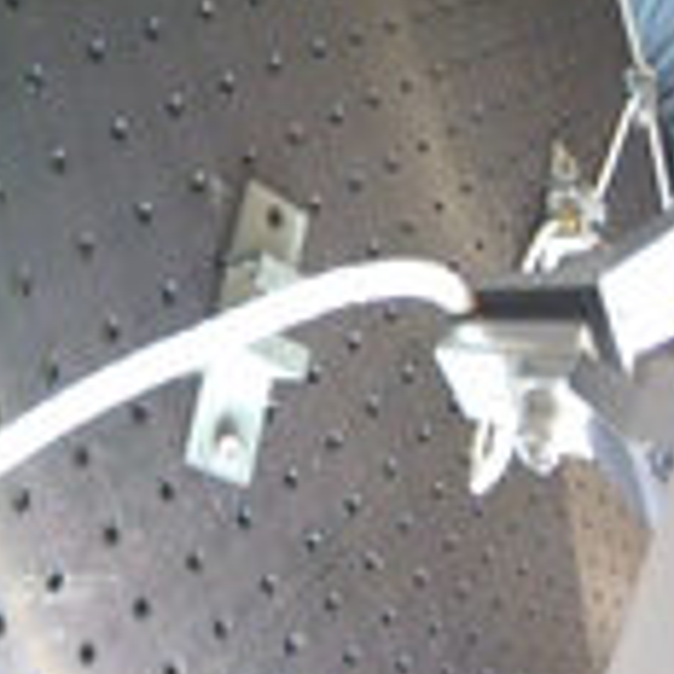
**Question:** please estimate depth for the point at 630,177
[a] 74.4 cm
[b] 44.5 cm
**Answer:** b

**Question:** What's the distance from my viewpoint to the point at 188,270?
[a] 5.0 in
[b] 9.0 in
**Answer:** b

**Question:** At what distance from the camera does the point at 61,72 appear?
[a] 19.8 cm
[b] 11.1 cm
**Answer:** a

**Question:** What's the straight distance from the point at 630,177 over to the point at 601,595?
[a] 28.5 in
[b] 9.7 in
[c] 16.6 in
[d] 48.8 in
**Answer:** b

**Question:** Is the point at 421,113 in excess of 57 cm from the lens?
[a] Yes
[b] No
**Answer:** b

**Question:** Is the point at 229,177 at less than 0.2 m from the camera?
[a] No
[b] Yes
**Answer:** a

